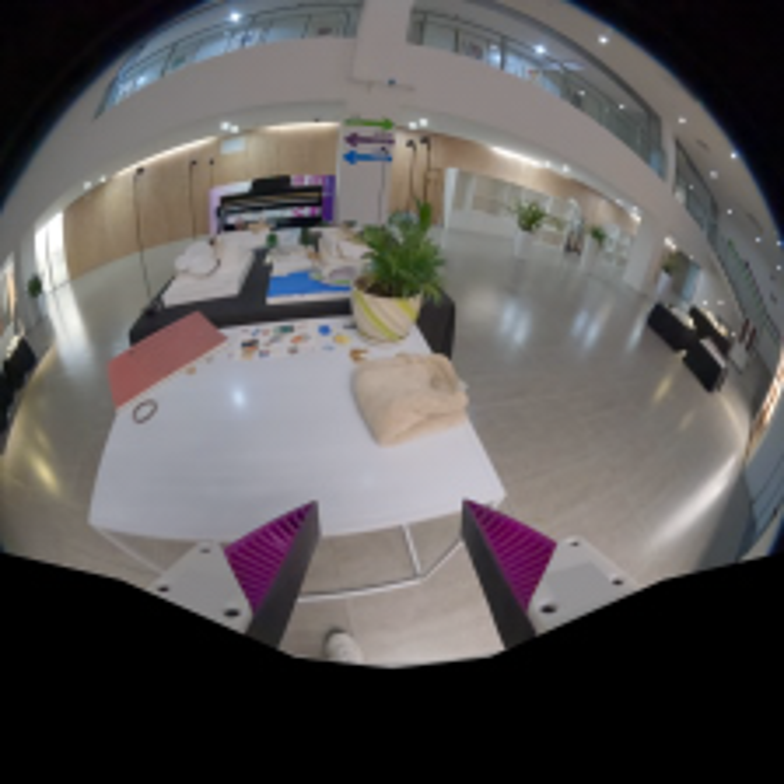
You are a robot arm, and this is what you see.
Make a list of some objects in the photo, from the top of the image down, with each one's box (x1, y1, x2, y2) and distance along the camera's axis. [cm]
- potted green plant: [350, 200, 444, 343], 63.7 cm
- potted green plant: [511, 200, 550, 259], 416.5 cm
- potted green plant: [581, 224, 606, 270], 472.7 cm
- black sofa: [130, 248, 455, 357], 109.5 cm
- blue mat: [266, 270, 350, 301], 99.9 cm
- red rectangular mat: [108, 312, 228, 410], 63.0 cm
- beige folded cloth: [354, 354, 469, 444], 56.0 cm

